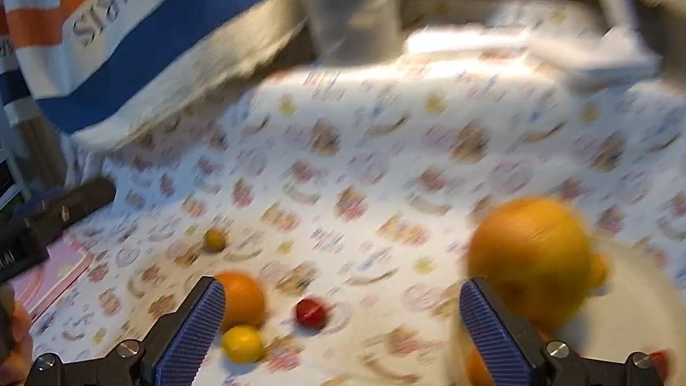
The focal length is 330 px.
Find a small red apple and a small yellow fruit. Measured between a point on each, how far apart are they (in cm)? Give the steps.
Small red apple: at (311, 314), depth ≈ 22.4 cm
Small yellow fruit: at (242, 343), depth ≈ 20.0 cm
Gap across the image ≈ 4.8 cm
Depth gap = 22.4 − 20.0 = 2.4 cm
Distance = √(gap across the image² + depth gap²) = √(4.8² + 2.4²) = 5.4 cm
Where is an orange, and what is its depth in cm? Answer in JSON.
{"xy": [245, 298], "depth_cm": 21.8}
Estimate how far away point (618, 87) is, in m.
0.19
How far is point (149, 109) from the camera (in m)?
0.30
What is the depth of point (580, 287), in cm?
14.2
